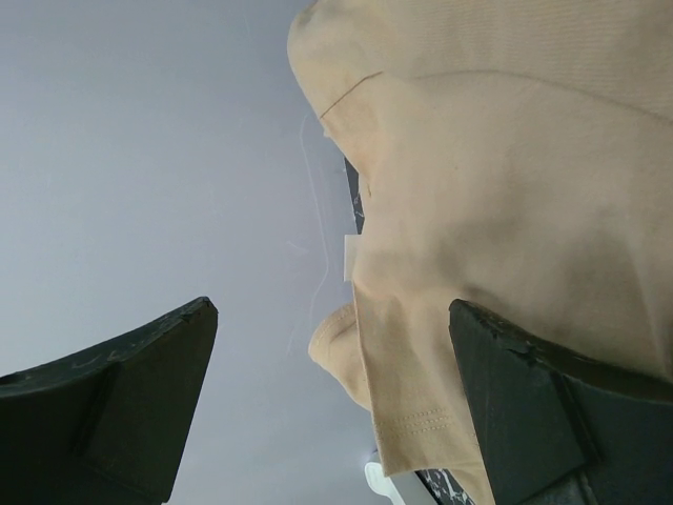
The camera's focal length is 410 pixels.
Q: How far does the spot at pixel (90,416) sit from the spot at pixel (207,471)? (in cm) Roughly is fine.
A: They're about 27 cm apart.
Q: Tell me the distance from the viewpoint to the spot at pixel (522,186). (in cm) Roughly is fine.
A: The camera is 10 cm from the spot at pixel (522,186).
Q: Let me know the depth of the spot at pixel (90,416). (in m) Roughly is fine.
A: I'd estimate 0.08 m.
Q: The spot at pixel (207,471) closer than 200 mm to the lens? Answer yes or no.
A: no
